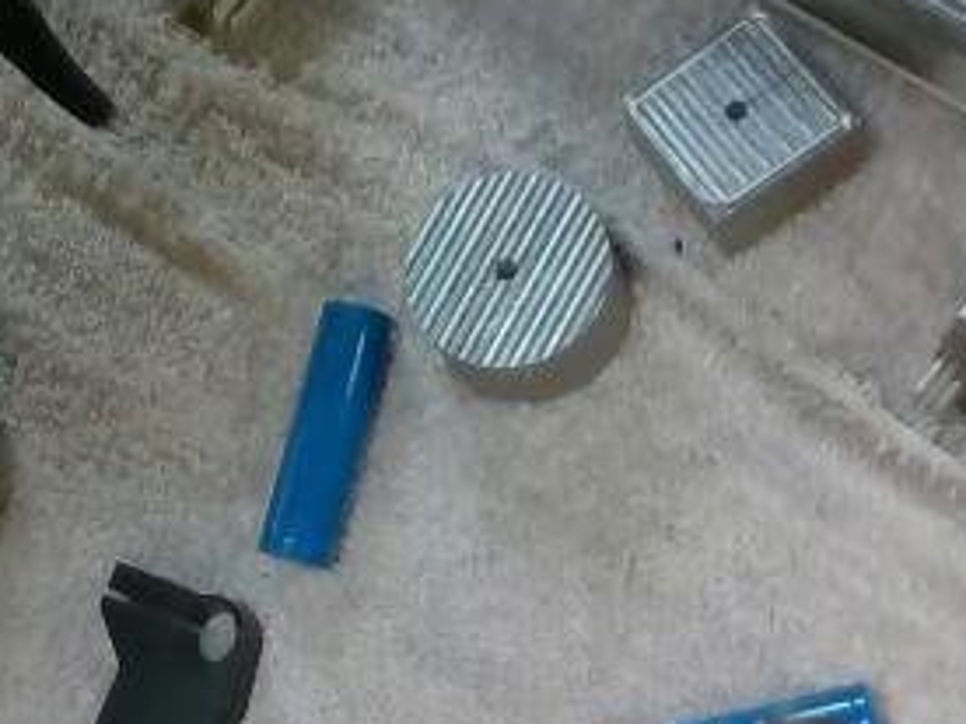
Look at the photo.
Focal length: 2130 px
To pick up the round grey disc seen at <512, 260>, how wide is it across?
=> 5.4 centimetres
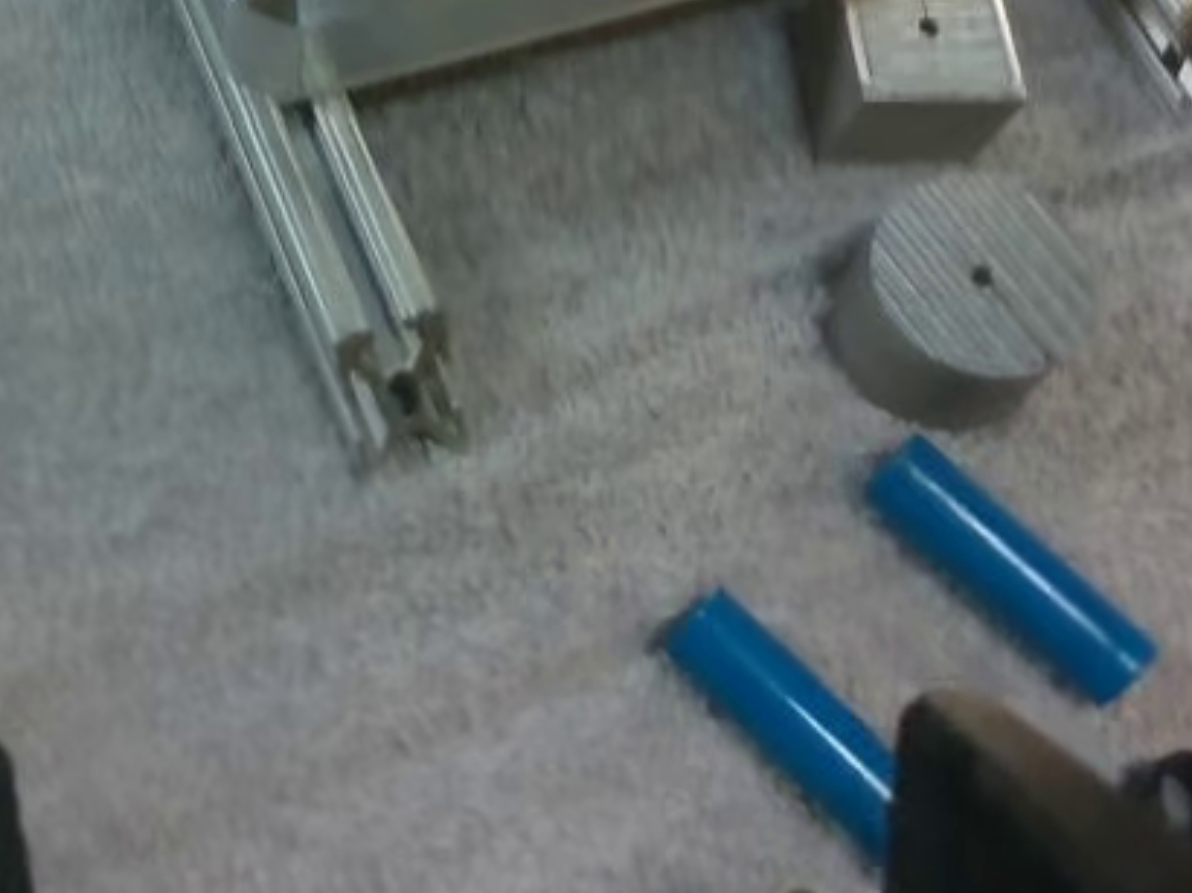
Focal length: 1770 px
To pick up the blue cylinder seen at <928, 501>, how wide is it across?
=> 1.8 centimetres
